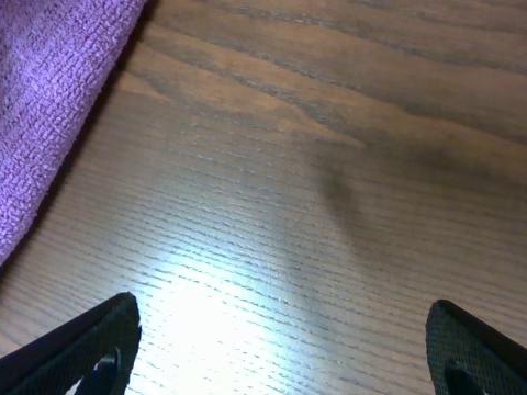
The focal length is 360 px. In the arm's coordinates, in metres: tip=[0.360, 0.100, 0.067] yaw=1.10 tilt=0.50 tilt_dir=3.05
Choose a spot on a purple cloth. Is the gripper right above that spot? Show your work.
Purple cloth: at (26, 51)
Going straight down, the gripper lands at: (314, 274)
Offset right in the picture: about -0.150 m
Offset up in the picture: about 0.114 m
Picture right, in the arm's axes = (cos(yaw), sin(yaw)) = (cos(1.10), sin(1.10)) = (0.454, 0.891)
Picture up, in the arm's axes = (-sin(yaw), cos(yaw)) = (-0.891, 0.454)
Move = offset right * picture right + offset up * picture up = -0.150 * (0.454, 0.891) + 0.114 * (-0.891, 0.454) = (-0.170, -0.082) m
Goal = tip + move = (0.360, 0.100) + (-0.170, -0.082) = (0.190, 0.018) m
Length of the move = sqrt((-0.170)^2 + (-0.082)^2) = 0.189 m
Lined up (within 0.02 m)? 0.189 >= 0.02, so no
